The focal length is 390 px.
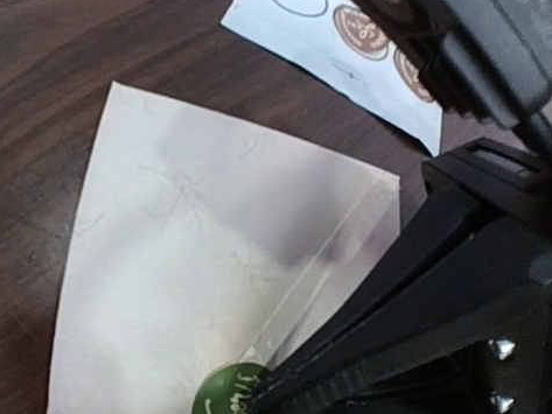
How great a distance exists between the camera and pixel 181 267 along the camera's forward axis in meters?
0.104

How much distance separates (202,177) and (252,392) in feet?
0.210

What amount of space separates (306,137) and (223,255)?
5.4cm

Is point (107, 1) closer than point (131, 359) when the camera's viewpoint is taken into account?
No

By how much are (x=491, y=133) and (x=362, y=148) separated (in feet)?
0.390

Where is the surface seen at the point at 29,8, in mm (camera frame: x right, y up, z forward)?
(-80, 67, 101)

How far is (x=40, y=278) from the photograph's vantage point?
85 mm

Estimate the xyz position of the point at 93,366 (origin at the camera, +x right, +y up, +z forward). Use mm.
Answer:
(-45, -40, 85)

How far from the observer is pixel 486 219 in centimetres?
8.8

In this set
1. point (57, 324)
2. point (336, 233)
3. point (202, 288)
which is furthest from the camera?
point (336, 233)

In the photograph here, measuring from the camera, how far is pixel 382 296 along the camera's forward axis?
88mm

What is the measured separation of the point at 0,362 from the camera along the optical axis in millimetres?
74

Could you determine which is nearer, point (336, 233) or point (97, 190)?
point (97, 190)

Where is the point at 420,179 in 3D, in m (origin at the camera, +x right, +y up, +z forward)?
(0.063, 0.013, 0.164)

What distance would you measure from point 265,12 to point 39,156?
0.104 metres

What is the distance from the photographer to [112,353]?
0.290ft

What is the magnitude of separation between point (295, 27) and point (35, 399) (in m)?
0.159

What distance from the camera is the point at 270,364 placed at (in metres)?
0.108

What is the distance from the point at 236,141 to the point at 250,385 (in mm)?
74

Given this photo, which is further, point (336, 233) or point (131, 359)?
point (336, 233)

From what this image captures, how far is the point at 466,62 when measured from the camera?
0.055 meters

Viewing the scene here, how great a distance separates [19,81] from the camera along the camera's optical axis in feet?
0.309

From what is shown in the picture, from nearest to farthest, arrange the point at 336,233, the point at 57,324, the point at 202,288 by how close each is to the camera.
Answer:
the point at 57,324, the point at 202,288, the point at 336,233
